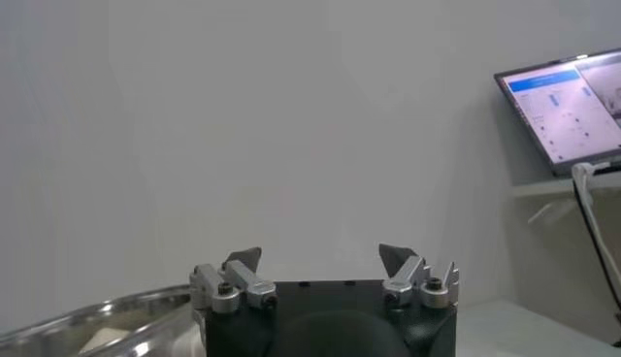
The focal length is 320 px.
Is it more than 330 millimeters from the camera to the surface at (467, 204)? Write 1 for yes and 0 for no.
1
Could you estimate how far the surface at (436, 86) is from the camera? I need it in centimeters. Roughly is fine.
The range from the camera to the surface at (436, 86) is 72 centimeters.
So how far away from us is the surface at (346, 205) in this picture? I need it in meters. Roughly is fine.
The estimated depth of the surface at (346, 205) from the camera is 0.69 meters.
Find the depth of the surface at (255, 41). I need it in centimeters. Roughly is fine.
The surface at (255, 41) is at a depth of 70 centimeters.
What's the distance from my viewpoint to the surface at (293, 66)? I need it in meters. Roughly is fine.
From the lens, the surface at (293, 66) is about 0.71 meters away.
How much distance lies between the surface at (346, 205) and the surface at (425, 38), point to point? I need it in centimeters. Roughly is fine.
The surface at (346, 205) and the surface at (425, 38) sit about 43 centimeters from each other.
